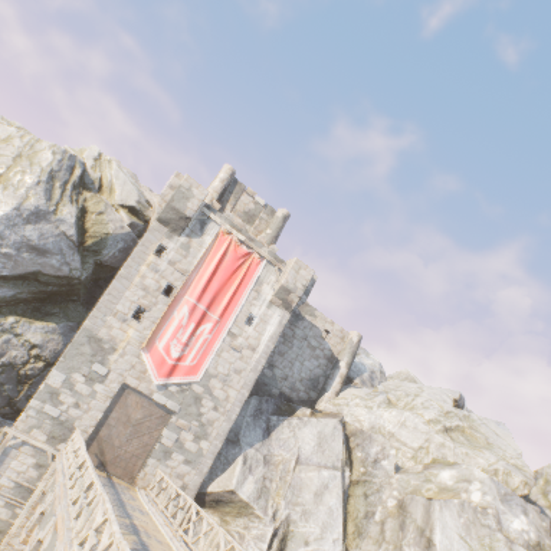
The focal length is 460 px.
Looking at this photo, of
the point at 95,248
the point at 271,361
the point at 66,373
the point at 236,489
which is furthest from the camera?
the point at 271,361

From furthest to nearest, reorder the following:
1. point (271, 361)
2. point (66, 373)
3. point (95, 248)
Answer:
point (271, 361) > point (95, 248) > point (66, 373)

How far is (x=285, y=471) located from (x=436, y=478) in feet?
27.9

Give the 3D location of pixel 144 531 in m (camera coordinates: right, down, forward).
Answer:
(-4.13, 8.11, 13.77)

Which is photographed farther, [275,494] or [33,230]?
[275,494]

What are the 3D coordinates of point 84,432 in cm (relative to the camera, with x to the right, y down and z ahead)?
(-886, 733, 2070)

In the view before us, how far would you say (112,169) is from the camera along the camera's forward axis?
2803cm

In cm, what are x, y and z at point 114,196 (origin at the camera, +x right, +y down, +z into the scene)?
(-923, -438, 2702)

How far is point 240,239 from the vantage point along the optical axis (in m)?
25.9

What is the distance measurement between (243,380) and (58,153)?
49.4 ft

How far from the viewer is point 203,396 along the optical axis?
2340 centimetres

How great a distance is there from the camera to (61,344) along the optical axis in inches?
889

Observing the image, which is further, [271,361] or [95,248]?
[271,361]

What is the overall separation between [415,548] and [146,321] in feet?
57.2

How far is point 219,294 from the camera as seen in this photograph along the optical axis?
2471 cm

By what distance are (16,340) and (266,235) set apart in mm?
16858

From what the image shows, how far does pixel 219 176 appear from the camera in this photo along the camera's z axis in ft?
104

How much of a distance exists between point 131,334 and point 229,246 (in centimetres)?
701

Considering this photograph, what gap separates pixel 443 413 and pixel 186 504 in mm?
19640

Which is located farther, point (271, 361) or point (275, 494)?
point (271, 361)

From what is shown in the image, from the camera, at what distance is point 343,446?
2635 cm

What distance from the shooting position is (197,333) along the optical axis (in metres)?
23.8

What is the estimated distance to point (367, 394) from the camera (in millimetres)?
29624
